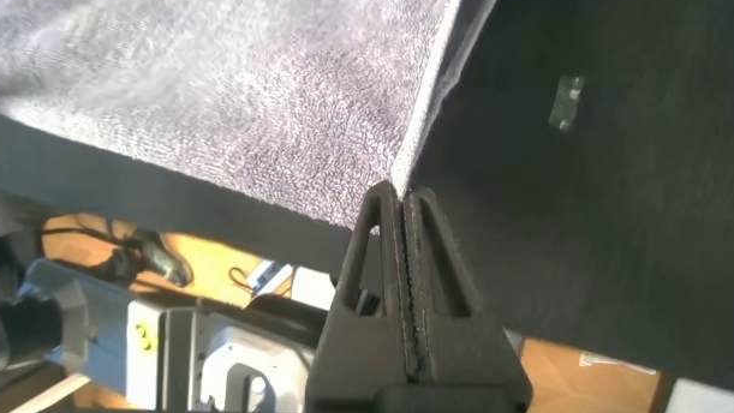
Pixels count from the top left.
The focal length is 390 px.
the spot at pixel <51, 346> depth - 51.1 cm
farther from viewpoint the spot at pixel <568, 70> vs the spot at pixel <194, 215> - the spot at pixel <194, 215>
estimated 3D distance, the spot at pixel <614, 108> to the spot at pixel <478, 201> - 10.1 cm
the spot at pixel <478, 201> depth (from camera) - 28.6 cm
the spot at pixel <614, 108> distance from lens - 23.8 cm
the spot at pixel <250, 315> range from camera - 46.4 cm
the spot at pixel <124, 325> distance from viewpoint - 48.5 cm
